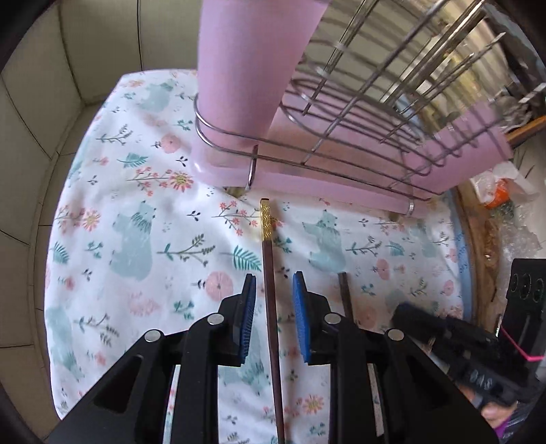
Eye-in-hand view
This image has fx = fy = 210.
Input: In terms of depth, which comes first from the camera: the pink utensil cup seen at (253, 68) or the floral cloth seen at (143, 239)? Answer in a sentence.
Output: The pink utensil cup is closer to the camera.
Input: Which has more distance from the camera: the gold-tipped chopstick seen at (270, 290) or the spot at (373, 353)? Answer in a sentence.
Output: It's the gold-tipped chopstick seen at (270, 290).
Input: Estimate how far from the lens the spot at (172, 343) is. Tell me briefly.
Output: 6.8 centimetres or so.
Input: How far is the spot at (275, 241) from where the picture was taken? Answer in a sentence.
Output: It's 17.4 centimetres away.
Input: distance from camera to the spot at (110, 314)? Answer in a sentence.
Output: The camera is 11.4 centimetres from the spot at (110, 314).
Input: please estimate depth for the spot at (143, 175)
Tell me briefly.
Output: Approximately 15.9 centimetres.
Input: Range to the spot at (422, 183)? Tell me briefly.
Output: About 17.9 centimetres.
